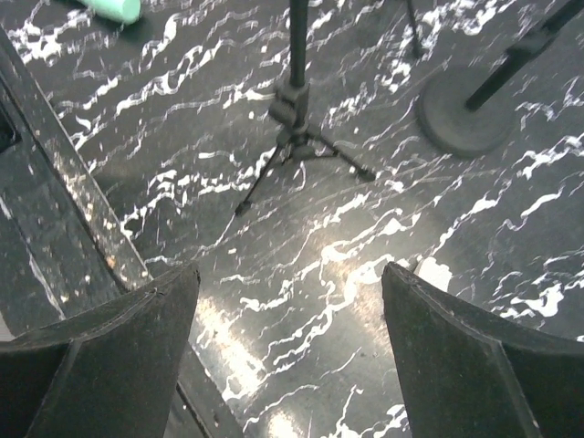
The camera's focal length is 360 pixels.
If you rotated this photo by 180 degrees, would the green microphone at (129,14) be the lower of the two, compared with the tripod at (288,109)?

Yes

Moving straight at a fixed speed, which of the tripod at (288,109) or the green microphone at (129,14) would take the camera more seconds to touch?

The green microphone

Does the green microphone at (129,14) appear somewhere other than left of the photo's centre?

No

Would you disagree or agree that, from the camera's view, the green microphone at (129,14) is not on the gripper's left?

Disagree

